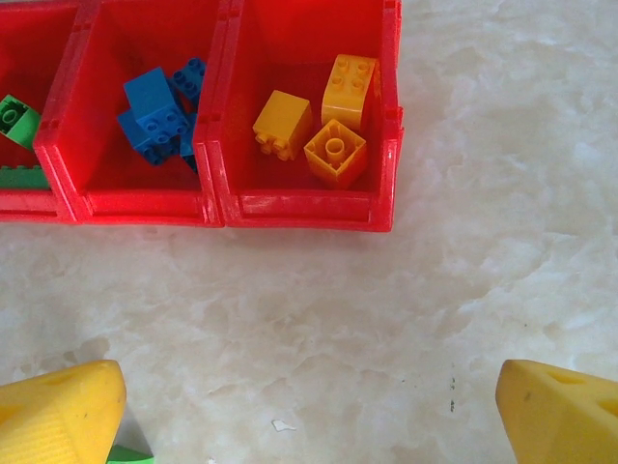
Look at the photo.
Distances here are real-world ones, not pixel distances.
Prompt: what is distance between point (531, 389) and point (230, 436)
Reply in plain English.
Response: I get 23.1 cm.

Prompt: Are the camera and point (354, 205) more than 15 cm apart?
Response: yes

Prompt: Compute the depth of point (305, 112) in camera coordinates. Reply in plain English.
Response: About 29.5 cm from the camera.

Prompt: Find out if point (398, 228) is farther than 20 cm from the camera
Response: yes

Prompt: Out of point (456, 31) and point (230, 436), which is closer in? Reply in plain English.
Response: I'd say point (230, 436).

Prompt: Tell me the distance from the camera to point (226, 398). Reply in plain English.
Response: Maybe 26.8 cm.

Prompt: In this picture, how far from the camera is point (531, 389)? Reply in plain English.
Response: Roughly 8.1 cm.

